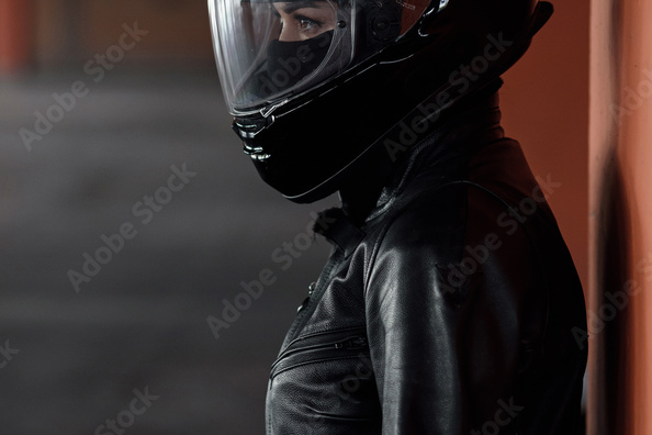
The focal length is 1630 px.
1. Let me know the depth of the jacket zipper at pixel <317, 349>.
Its depth is about 1.29 m.
